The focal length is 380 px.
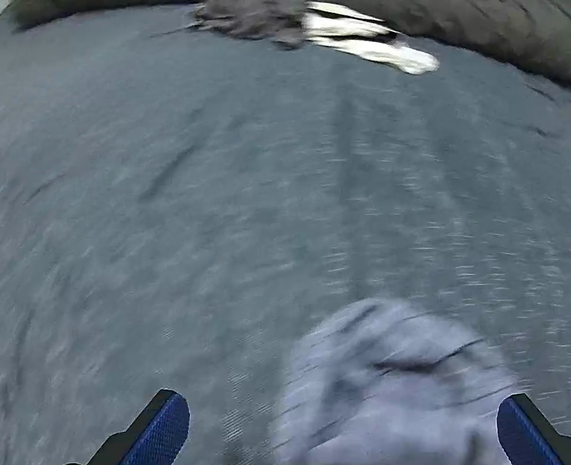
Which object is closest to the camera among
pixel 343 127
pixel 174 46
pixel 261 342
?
pixel 261 342

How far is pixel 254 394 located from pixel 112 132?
28.0cm

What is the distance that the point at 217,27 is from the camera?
543 mm

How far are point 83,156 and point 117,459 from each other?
0.301m

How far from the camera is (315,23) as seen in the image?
0.561 m

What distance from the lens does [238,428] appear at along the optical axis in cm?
17.0

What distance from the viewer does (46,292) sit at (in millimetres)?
209

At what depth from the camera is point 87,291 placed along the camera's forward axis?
21.5 centimetres

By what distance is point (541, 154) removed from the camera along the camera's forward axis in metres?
0.415

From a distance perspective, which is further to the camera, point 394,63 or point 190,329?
point 394,63

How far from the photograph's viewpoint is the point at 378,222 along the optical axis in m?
0.282

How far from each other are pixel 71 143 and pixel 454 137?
40.8 centimetres

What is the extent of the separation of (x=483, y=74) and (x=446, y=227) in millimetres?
474

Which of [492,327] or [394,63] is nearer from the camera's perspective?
[492,327]

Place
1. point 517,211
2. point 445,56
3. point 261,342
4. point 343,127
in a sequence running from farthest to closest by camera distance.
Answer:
point 445,56 → point 343,127 → point 517,211 → point 261,342

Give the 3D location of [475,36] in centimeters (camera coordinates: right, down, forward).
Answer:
(37.0, -42.4, 63.9)

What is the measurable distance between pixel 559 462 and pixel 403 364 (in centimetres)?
11.1

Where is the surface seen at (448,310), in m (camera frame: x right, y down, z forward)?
(0.107, 0.050, 0.230)

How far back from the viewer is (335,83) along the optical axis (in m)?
0.454

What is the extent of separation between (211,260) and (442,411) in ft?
0.536

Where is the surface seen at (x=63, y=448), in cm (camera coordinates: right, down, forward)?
(-12.3, 10.5, 15.0)

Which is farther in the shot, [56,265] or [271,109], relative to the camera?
[271,109]

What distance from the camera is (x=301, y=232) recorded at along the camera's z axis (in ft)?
0.869
